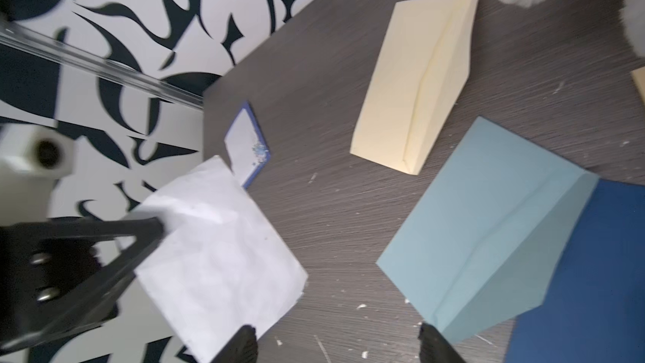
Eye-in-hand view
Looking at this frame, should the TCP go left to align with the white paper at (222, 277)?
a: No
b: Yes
b
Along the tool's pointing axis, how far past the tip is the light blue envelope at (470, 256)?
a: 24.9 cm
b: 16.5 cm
b
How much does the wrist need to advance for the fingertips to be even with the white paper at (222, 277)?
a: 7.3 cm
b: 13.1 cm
a
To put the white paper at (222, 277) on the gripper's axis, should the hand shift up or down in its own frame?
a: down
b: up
a
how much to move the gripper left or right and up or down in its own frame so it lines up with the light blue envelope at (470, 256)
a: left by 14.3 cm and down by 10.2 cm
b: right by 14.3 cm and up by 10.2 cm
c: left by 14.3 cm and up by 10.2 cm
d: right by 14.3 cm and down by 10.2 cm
d
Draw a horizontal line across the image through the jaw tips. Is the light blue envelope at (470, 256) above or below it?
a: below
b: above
b
